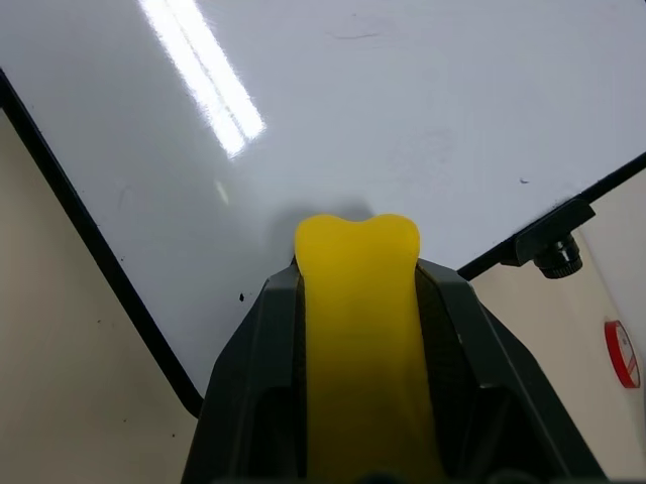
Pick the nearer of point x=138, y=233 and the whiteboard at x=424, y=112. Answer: point x=138, y=233
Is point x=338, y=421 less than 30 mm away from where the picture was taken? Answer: No
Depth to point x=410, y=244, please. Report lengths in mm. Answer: 93
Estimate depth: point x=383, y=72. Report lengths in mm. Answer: 113
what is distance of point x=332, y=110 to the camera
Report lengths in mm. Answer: 110
